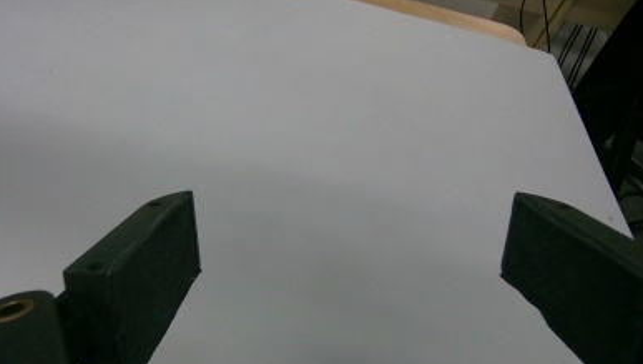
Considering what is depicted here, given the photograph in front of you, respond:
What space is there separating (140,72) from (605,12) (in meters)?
1.324

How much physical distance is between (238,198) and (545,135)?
0.215m

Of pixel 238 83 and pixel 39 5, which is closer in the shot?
pixel 238 83

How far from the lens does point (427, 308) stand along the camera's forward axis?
154 mm

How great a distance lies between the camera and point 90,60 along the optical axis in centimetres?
23.1

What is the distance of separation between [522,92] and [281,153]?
20.9cm

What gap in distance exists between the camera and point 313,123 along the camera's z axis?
0.222m

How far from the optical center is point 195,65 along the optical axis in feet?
0.799

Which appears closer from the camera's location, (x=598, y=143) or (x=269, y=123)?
(x=269, y=123)

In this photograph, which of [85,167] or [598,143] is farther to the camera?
[598,143]

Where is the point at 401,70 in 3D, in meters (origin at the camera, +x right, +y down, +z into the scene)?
(0.061, -0.086, 0.279)

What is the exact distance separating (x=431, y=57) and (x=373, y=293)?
0.727ft

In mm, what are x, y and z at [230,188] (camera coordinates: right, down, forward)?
(-46, 3, 180)

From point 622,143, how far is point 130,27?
1.113 meters

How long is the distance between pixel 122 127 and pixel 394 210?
0.154m

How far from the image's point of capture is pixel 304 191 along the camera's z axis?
7.31 inches

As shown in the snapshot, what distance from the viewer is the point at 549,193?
0.214 meters

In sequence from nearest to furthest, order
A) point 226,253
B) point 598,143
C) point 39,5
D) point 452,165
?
point 226,253 → point 452,165 → point 39,5 → point 598,143

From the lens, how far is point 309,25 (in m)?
0.305

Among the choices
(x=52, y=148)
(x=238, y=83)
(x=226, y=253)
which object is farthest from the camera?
(x=238, y=83)

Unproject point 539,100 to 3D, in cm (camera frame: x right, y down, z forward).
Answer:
(17.0, -6.4, 28.2)

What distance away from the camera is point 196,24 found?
281 mm

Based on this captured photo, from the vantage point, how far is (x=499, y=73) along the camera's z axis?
300mm
